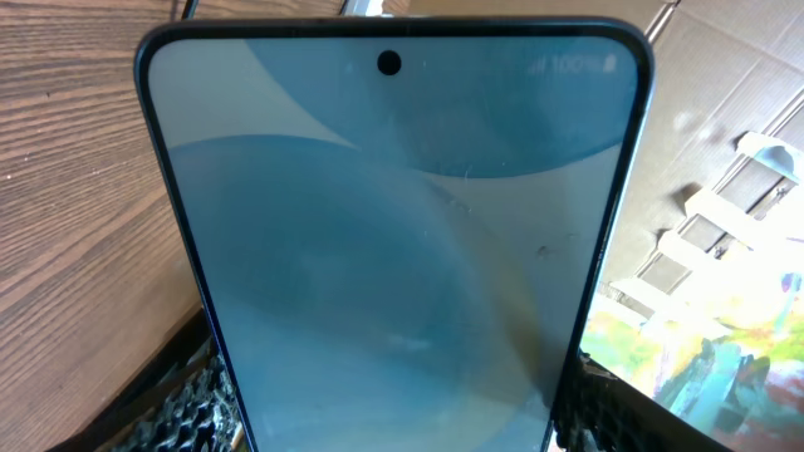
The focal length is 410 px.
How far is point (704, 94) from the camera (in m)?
0.79
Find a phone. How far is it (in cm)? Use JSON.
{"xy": [395, 152], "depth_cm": 6.4}
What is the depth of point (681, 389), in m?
1.14
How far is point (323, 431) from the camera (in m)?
0.09
